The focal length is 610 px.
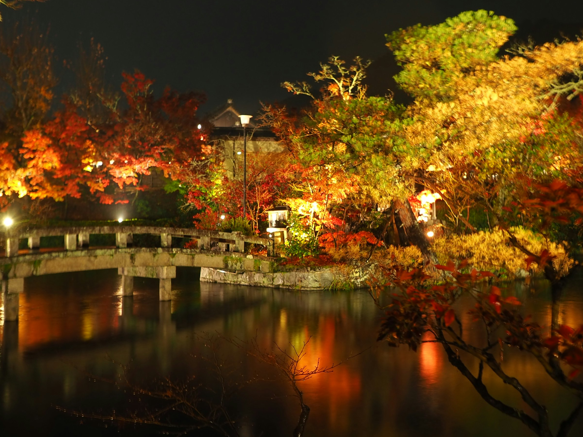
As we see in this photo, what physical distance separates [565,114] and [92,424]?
13757 mm

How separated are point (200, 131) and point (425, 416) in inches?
725

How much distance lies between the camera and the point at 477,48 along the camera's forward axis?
15360 millimetres

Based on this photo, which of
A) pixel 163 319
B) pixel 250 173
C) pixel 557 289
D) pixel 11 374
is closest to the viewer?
pixel 557 289

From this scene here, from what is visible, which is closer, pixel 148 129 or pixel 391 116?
pixel 391 116

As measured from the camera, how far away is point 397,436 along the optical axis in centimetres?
780

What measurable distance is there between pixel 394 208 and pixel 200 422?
1111 centimetres

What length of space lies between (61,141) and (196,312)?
1196 cm

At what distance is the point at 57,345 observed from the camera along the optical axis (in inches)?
490

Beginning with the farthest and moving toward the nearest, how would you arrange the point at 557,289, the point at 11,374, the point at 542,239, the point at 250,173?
the point at 250,173 > the point at 542,239 > the point at 11,374 > the point at 557,289

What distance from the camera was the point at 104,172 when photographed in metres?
24.6

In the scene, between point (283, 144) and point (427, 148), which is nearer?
point (427, 148)

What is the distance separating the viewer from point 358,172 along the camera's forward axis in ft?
53.8

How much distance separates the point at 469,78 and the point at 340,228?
21.2 ft

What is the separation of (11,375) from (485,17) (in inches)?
524

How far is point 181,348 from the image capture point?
11933 millimetres

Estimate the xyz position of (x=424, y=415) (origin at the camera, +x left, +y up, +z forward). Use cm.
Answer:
(-184, -271, 839)

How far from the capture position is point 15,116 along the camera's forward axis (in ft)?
86.0

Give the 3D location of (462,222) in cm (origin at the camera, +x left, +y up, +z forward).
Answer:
(-631, -15, 2208)

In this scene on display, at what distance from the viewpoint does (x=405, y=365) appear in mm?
10454

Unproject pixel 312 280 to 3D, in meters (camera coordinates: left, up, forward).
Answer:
(-0.61, -1.71, 16.90)

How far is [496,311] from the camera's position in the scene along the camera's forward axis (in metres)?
4.52
